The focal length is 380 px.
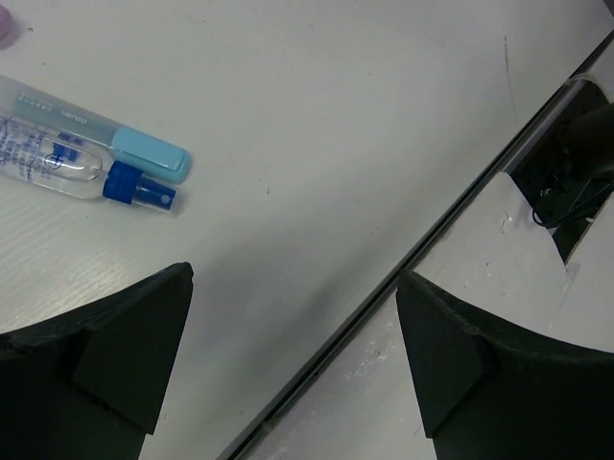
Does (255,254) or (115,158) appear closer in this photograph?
(115,158)

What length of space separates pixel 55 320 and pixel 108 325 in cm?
1.3

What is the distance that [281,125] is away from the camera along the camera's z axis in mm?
285

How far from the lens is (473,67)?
0.376 metres

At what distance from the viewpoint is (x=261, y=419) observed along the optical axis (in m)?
0.246

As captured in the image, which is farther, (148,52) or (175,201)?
(148,52)

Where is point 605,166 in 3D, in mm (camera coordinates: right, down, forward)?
(291, -66, 363)

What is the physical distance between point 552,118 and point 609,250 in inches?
6.38

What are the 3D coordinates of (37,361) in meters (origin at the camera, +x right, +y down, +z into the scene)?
(-0.048, 0.023, 0.067)

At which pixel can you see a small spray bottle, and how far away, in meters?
(58,168), 0.200 meters

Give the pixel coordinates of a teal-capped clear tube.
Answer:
(96,129)

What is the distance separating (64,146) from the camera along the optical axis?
20.5 centimetres

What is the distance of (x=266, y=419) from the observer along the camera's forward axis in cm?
24.6

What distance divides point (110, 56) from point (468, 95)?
0.313 metres

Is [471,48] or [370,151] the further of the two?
[471,48]

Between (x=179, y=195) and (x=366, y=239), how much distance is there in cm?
14.2

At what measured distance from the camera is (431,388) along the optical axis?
10.6cm

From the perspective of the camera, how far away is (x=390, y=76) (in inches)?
13.12

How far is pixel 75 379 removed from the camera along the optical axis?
0.253 feet
